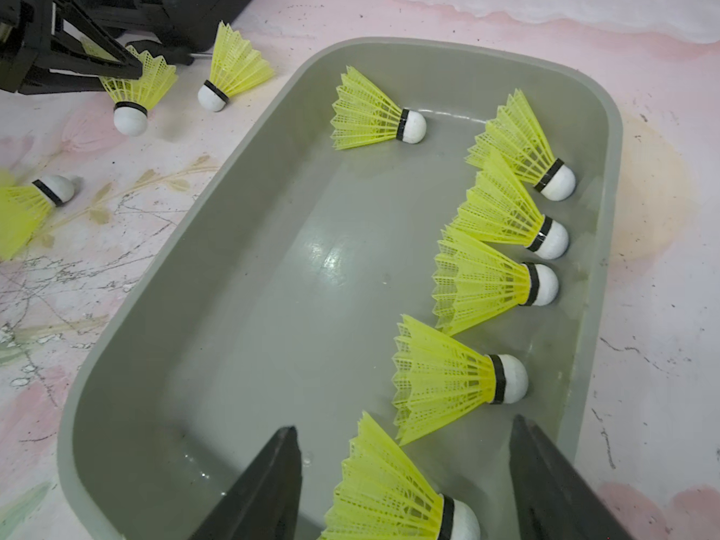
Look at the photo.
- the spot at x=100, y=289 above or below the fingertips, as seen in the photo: above
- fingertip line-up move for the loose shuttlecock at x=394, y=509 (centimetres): left 0 / down 10
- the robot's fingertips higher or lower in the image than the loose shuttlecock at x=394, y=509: higher
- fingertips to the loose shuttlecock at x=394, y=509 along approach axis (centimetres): 4
